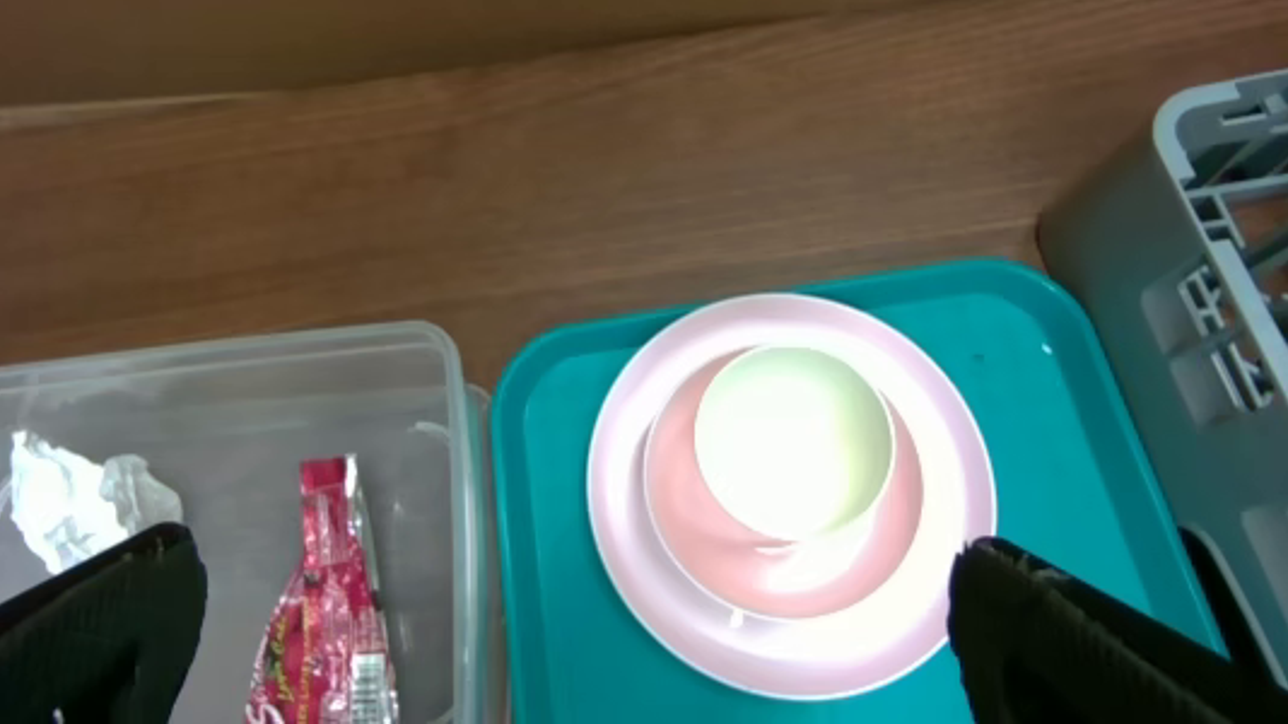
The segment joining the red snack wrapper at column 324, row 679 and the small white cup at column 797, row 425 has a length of 9.6 inches.
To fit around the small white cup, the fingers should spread 2.9 inches.
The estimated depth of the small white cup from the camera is 11.9 inches.
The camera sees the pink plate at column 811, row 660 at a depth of 13.5 inches.
